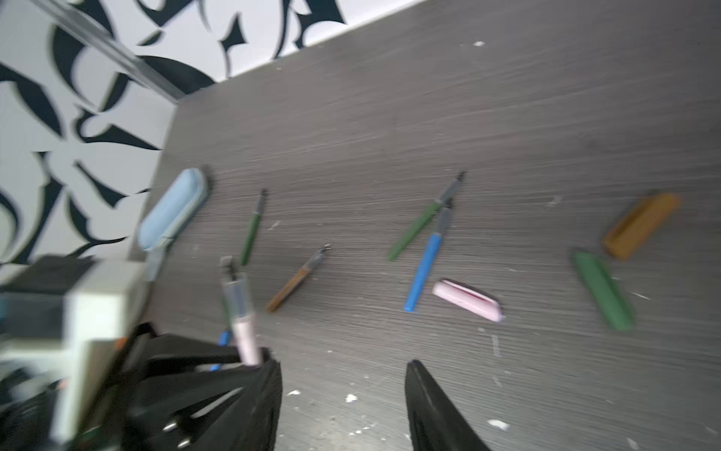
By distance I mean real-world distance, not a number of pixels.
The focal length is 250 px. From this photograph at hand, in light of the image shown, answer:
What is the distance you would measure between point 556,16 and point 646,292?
28.4 cm

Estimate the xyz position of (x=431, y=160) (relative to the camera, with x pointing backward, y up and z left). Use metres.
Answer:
(-0.306, 0.076, -0.102)

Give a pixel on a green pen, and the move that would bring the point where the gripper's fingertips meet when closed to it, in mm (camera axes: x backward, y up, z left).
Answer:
(414, 230), offset (-193, 48, -75)

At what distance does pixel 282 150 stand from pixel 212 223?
186mm

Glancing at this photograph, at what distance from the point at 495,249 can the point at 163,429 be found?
11.40 inches

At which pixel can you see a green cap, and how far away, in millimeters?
(602, 291), 198 millimeters

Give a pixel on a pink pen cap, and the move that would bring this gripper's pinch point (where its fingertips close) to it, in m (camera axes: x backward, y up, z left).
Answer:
(466, 300), offset (-0.145, -0.014, -0.113)

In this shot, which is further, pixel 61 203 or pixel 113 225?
pixel 113 225

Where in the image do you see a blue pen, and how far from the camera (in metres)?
(423,270), 0.268 metres

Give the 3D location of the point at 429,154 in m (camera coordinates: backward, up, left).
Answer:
(-0.309, 0.084, -0.101)

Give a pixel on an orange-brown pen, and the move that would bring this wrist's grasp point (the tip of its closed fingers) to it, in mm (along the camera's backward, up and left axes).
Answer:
(296, 280), offset (-246, -16, 70)

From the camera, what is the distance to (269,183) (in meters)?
0.429

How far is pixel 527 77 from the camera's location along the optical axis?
0.922ft

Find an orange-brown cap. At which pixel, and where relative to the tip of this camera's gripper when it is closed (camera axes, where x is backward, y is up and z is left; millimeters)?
(639, 226), offset (-103, 51, -230)

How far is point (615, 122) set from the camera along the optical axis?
233 mm

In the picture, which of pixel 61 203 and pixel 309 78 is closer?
pixel 309 78

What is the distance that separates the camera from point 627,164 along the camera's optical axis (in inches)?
8.68

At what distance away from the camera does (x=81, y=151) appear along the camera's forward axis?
0.556 m

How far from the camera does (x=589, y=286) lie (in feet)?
0.677

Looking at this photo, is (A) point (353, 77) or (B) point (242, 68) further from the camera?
(B) point (242, 68)

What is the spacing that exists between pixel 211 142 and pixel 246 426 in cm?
60.4

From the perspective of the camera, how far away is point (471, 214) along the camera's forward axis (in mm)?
267

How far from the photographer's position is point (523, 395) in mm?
210
